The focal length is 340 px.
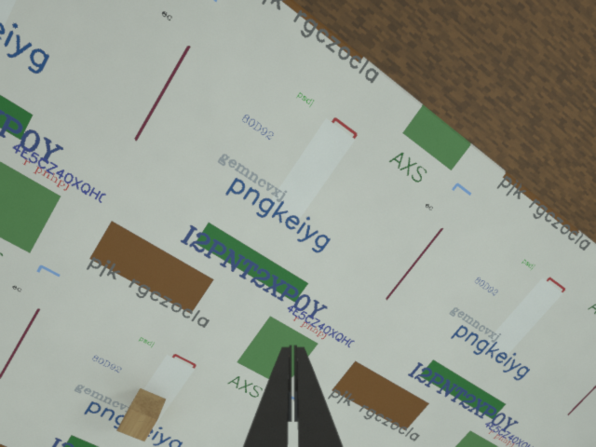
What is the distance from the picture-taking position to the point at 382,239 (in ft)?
0.859

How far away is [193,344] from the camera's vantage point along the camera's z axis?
0.895 ft

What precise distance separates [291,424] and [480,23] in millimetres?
1253

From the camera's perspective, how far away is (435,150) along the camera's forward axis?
0.247 m

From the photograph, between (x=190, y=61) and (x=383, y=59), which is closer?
(x=190, y=61)

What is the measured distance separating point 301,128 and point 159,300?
6.61 inches

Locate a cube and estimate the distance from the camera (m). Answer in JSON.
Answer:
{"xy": [142, 414], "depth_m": 0.259}

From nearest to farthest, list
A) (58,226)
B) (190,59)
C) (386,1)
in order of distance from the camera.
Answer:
(190,59), (58,226), (386,1)

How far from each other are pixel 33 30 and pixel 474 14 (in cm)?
123.0

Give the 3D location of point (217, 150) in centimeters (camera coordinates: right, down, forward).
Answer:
(-5.6, -5.1, 23.7)

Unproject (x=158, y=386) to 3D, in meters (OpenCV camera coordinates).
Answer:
(-0.115, 0.134, 0.280)

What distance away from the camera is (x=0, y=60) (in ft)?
0.701

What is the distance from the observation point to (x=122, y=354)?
0.888 feet

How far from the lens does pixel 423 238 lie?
0.264 metres

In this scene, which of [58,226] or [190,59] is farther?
[58,226]

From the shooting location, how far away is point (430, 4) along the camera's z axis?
1.044m

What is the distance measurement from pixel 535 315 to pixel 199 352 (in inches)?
11.12

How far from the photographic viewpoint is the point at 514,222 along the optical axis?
266mm
